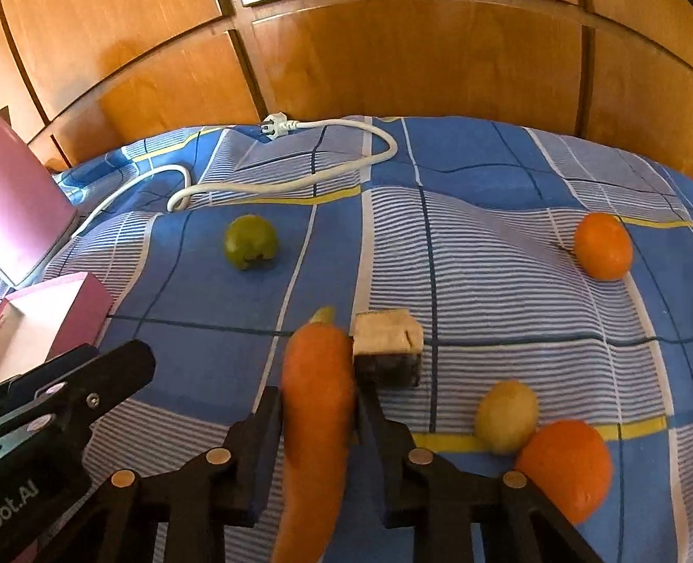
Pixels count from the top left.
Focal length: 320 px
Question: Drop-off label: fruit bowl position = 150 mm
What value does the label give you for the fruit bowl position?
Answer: The label gives 150 mm for the fruit bowl position.

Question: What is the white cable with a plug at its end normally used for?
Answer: Connecting a device to mains power

Question: Is point (534, 333) nearer the camera than the green fruit at (251, 243) is? Format: JSON
Answer: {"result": true}

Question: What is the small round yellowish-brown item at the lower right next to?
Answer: A round orange fruit

Question: How far from the cut block at (387, 345) is point (294, 410) in centimeters? Format: JSON
Answer: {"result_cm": 4.0}

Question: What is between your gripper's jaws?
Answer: An orange carrot

Question: Which sits further from the lens, the orange at (567, 467) or the small yellow fruit at (506, 410)? Format: JSON
Answer: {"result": "small yellow fruit"}

